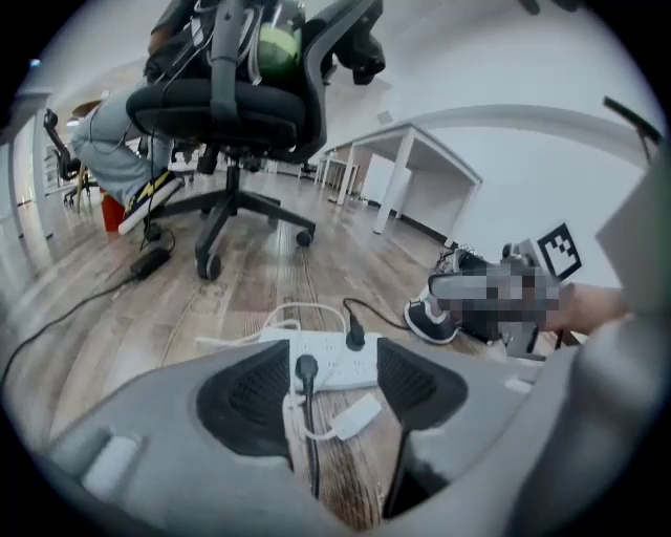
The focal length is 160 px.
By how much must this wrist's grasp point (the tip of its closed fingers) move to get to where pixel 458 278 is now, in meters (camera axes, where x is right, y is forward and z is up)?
(0.136, 0.048, 0.038)

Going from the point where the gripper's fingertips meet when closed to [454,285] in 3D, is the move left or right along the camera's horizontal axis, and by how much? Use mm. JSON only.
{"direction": "right", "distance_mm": 133}

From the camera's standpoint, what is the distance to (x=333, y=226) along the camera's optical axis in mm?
984

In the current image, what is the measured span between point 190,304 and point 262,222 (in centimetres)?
57.1

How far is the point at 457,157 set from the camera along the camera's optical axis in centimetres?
89.3

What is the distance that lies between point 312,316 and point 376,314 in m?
0.165

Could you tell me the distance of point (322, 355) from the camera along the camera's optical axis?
0.762ft

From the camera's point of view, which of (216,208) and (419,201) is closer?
(216,208)

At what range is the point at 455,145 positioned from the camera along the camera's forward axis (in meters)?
1.265

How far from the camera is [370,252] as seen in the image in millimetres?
749

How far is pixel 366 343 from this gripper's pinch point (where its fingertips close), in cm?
18.9

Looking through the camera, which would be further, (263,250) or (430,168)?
(430,168)

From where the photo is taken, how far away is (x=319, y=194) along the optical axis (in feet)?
7.568

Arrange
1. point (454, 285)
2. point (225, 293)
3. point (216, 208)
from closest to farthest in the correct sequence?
point (454, 285), point (225, 293), point (216, 208)

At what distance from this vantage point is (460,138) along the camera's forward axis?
3.897 ft

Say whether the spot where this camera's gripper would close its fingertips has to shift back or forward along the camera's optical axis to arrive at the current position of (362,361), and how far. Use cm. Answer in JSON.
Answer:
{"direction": "forward", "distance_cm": 12.6}

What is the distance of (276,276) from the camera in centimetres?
42.4

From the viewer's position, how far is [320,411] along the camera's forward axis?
0.587 ft

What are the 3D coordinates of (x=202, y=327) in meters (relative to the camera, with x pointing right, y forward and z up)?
(-0.248, 0.235, -0.117)

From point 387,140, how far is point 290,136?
1056 mm

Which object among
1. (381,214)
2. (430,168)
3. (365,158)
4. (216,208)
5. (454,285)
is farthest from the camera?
(365,158)

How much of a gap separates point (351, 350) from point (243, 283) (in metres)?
0.301

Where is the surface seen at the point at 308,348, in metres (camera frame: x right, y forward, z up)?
(-0.043, 0.236, -0.135)

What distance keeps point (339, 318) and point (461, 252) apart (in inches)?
27.20

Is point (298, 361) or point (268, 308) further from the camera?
point (268, 308)

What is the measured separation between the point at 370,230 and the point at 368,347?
38.52 inches

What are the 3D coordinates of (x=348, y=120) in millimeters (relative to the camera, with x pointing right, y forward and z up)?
(354, 3349, 3886)
